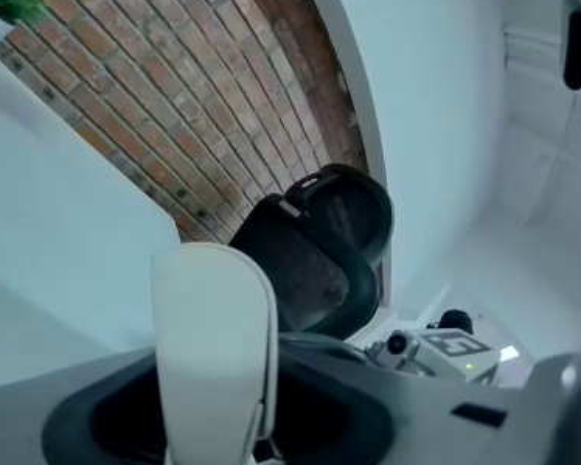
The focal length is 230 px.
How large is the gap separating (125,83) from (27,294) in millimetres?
556

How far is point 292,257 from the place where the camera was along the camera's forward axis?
1.702ft

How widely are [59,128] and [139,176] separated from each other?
0.29m

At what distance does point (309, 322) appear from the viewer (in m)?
0.41

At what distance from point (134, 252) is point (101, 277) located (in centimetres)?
10.0

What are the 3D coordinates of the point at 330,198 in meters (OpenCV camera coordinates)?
(0.089, -0.075, 0.537)

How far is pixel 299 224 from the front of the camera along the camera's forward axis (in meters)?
0.50

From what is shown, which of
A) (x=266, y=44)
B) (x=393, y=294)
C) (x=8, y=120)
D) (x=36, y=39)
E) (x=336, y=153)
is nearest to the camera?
(x=8, y=120)

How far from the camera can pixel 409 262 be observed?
5.756 feet

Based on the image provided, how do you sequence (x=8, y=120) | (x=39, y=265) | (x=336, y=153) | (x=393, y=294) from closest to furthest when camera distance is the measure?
1. (x=39, y=265)
2. (x=8, y=120)
3. (x=336, y=153)
4. (x=393, y=294)

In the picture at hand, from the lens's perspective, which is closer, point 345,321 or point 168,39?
point 345,321

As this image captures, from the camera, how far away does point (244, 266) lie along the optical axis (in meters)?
0.09

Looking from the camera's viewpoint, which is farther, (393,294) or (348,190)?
(393,294)

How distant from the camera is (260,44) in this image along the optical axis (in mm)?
551

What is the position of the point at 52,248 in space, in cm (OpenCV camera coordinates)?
(-21.3, 1.6, 14.2)

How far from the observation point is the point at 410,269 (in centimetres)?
188.6

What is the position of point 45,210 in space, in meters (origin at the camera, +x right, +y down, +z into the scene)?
(-0.246, -0.023, 0.156)

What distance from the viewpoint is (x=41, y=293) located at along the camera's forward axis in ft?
0.36

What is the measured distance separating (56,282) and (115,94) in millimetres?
523

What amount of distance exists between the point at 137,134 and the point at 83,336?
55.5 centimetres

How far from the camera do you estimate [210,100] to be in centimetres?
56.2

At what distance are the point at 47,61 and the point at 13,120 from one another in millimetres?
316
